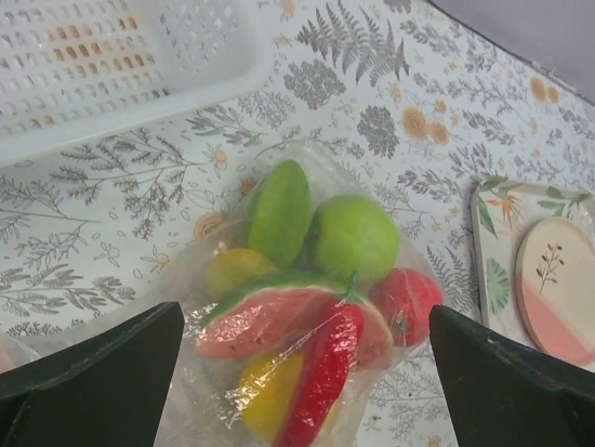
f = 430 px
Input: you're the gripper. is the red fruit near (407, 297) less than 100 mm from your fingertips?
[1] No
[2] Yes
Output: [1] No
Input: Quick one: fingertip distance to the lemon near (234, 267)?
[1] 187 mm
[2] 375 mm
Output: [1] 187 mm
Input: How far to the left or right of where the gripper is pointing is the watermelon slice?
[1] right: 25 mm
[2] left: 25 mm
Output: [2] left: 25 mm
